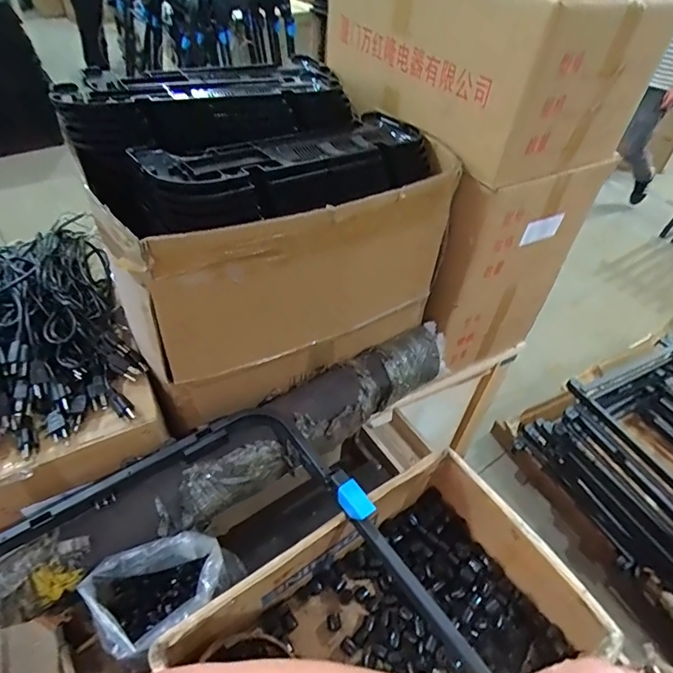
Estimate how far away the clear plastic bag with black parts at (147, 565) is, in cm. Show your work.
Edges: (93, 621), (224, 564)
Real span ≈ 20.6 cm
Span in pixels = √((224 - 93)² + (621 - 564)²) = 143 px
Focal length ≈ 460 px
Distance = focal length × real span / span in pixels = 460 × 20.6 / 143 = 66.3 cm
